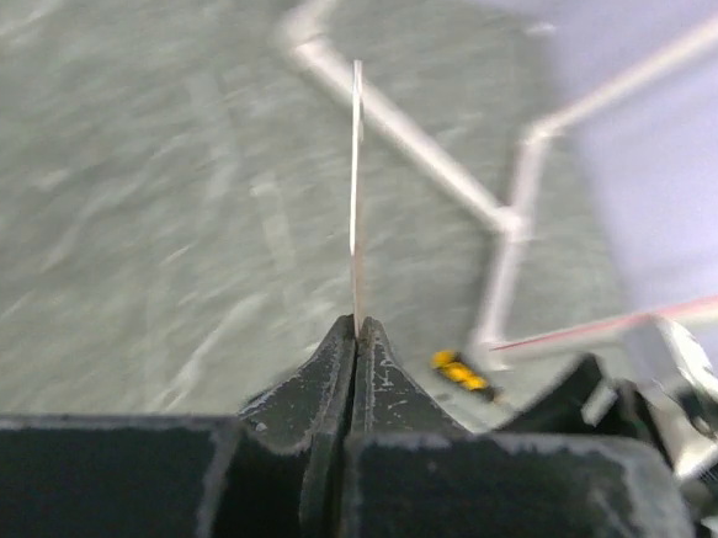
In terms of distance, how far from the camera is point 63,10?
476 mm

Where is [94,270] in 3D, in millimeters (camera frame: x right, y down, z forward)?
(-209, 1, 429)

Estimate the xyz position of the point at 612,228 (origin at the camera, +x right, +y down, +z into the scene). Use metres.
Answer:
(0.436, -0.070, 0.888)

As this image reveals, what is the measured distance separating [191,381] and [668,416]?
1.151ft

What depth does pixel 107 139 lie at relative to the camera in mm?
465

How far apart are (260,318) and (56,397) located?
174 millimetres

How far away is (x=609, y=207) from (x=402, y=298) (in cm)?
50.2

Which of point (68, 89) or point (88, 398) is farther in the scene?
point (68, 89)

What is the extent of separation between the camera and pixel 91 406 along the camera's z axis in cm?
40.1

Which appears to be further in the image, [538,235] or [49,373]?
[538,235]

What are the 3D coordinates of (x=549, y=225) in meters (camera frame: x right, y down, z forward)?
(0.299, -0.067, 0.815)

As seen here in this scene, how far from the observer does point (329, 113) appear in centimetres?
62.6

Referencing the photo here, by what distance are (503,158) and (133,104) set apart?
1.763 feet

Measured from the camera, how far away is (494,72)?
2.855 feet

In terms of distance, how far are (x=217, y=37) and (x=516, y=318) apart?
494 mm

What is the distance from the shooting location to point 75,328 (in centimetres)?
41.0

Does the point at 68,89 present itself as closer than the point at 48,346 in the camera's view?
No

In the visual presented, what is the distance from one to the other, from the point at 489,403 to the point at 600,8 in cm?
67.2

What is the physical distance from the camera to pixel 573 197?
2.905 feet

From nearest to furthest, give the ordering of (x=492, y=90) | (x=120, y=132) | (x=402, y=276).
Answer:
(x=120, y=132) < (x=402, y=276) < (x=492, y=90)

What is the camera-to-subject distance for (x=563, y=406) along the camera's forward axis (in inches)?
12.74

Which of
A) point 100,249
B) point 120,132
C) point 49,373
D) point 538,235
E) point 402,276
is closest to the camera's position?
point 49,373

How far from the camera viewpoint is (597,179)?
894mm
